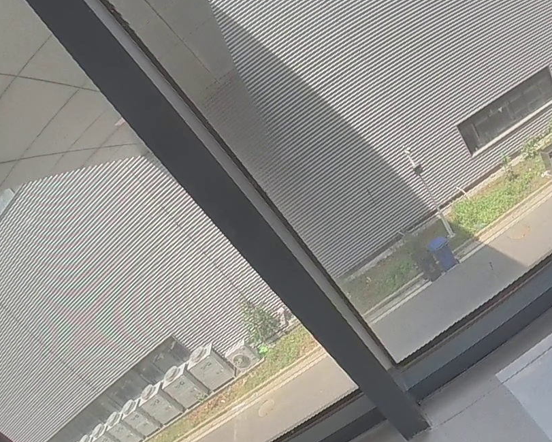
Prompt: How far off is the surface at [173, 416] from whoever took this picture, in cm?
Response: The camera is 81.4 cm from the surface at [173, 416].

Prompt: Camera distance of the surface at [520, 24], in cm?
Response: I'd say 60.5 cm.

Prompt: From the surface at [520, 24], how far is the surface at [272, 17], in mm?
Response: Around 497 mm, point to point.

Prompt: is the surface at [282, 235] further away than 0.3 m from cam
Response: Yes

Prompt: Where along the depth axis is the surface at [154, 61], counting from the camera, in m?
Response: 0.582 m from the camera.

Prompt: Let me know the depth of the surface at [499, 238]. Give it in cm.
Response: Estimated at 72.3 cm.

